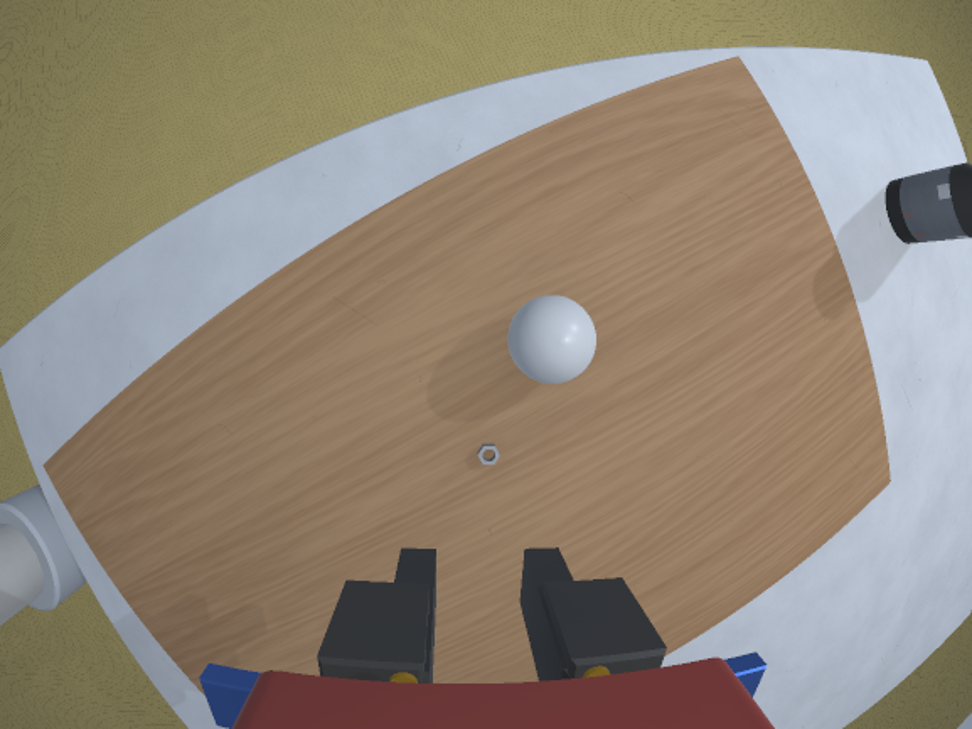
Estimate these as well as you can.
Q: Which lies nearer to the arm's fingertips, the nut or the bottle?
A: the nut
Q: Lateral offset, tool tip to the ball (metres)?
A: right by 0.033 m
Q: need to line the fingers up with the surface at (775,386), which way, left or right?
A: right
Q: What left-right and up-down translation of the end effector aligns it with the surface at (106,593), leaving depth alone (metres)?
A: left by 0.253 m; down by 0.104 m
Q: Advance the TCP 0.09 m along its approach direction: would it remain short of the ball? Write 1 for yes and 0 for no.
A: 0
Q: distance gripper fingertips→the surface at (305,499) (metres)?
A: roughly 0.135 m
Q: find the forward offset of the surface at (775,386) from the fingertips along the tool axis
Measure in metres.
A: roughly 0.104 m
